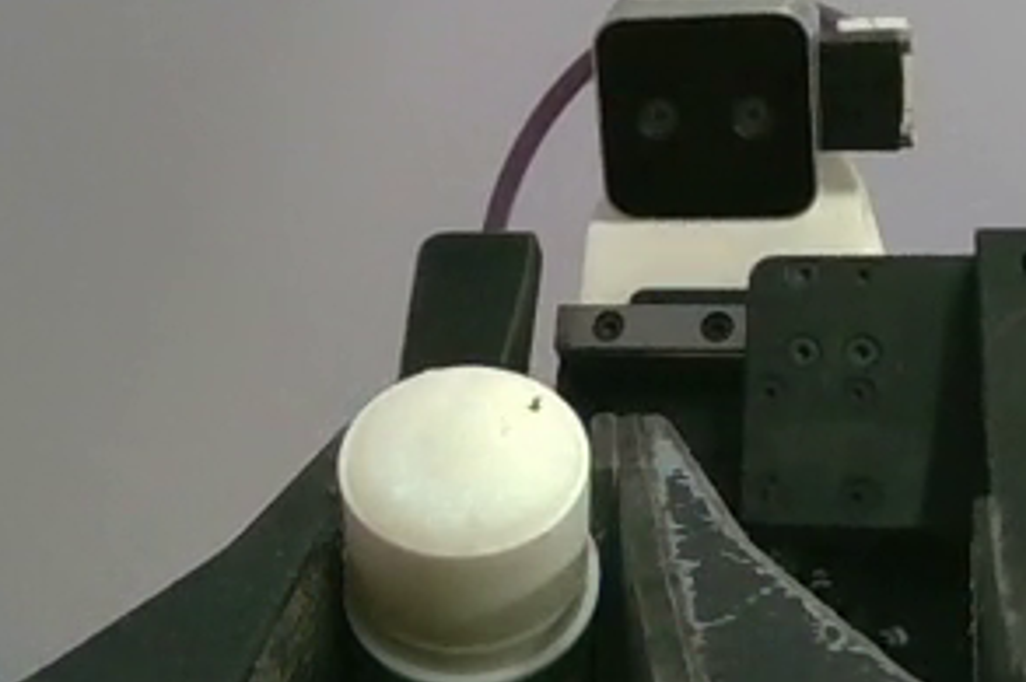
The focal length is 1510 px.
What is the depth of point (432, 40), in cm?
78.6
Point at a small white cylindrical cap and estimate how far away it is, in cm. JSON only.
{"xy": [463, 466], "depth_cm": 10.7}
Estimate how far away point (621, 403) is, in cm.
27.3
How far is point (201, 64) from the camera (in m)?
0.800
